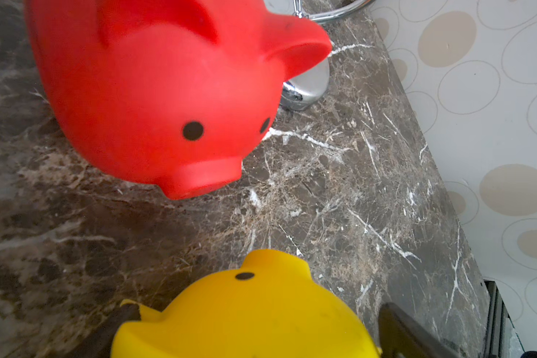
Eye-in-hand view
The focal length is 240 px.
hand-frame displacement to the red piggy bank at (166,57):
2.6 centimetres to the left, 8.5 centimetres up, 1.6 centimetres forward
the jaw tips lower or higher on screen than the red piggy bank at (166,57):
lower
